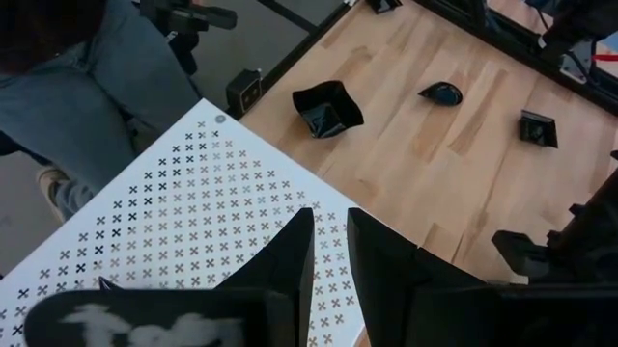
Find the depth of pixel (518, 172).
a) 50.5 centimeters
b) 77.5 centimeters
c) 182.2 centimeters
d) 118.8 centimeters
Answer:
a) 50.5 centimeters
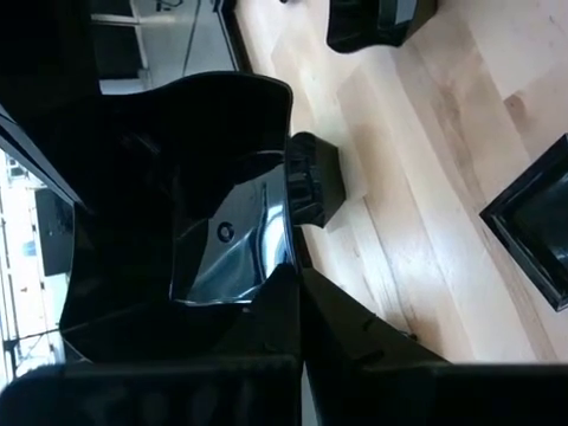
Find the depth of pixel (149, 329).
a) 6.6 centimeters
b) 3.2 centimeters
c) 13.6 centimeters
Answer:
c) 13.6 centimeters
